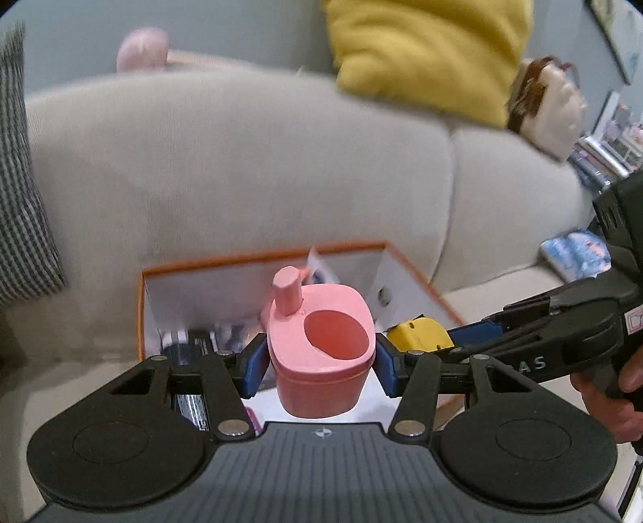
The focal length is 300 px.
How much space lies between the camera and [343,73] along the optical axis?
299 mm

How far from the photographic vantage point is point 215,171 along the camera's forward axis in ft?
0.81

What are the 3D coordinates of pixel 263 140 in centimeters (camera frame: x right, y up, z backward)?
(-5.8, 12.0, -26.1)

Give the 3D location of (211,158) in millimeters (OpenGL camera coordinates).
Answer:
(-102, 98, -243)

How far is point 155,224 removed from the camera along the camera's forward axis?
23.6cm

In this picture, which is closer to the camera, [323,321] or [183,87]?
[323,321]

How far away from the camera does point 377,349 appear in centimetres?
11.9

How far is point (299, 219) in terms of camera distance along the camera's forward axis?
300 millimetres

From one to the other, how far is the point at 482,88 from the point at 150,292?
51.7cm

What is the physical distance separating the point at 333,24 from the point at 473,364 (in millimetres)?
412

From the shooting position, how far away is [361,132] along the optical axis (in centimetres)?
30.7

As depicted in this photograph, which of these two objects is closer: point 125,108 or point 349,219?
point 125,108

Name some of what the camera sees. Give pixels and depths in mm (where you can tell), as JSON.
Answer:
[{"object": "bag", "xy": [547, 109], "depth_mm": 449}, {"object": "orange box", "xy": [140, 306], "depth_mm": 205}, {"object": "yellow cushion", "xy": [426, 52], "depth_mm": 287}, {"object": "pink plastic cup", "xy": [322, 350]}]

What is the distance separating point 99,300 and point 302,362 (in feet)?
0.81

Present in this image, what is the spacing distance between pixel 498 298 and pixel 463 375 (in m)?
0.50

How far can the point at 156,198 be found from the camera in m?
0.23

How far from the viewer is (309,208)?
0.990ft
